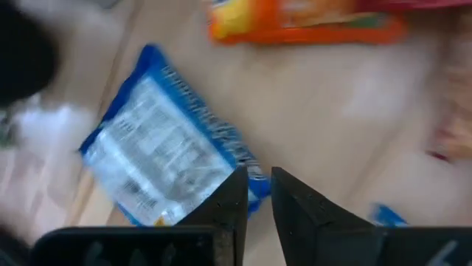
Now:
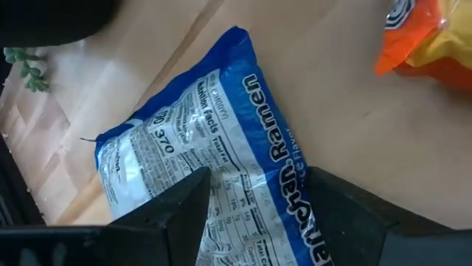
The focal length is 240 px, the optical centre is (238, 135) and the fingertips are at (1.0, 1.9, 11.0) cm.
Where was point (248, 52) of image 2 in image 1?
[159, 56]
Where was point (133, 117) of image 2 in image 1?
[103, 120]
